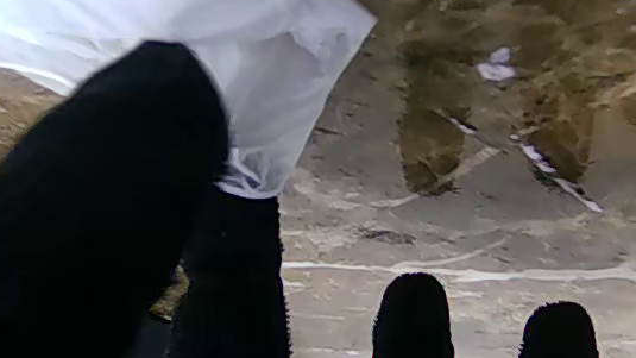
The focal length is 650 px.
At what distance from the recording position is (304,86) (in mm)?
116

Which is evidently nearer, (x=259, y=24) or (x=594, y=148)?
(x=259, y=24)

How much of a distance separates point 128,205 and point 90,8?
0.180 feet

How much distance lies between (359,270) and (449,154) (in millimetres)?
92

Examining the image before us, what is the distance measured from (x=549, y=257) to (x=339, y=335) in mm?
154

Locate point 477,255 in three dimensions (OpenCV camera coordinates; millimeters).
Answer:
(50, 24, 199)

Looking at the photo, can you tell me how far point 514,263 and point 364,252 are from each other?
0.156 ft

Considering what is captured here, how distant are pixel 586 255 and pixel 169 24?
0.14 meters

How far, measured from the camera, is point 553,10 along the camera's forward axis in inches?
3.90

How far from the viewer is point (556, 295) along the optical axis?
0.22m

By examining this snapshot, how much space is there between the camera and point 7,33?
125 millimetres

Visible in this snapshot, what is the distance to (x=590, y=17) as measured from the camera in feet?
0.33

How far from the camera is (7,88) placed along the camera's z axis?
14.8 centimetres

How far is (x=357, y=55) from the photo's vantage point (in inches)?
4.66

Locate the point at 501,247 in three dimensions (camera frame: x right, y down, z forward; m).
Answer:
(0.055, 0.020, 0.190)

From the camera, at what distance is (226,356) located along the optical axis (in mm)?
111

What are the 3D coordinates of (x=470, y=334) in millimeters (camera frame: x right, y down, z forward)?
(69, 70, 287)

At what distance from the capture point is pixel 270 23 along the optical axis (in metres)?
0.11

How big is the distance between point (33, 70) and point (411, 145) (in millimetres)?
81
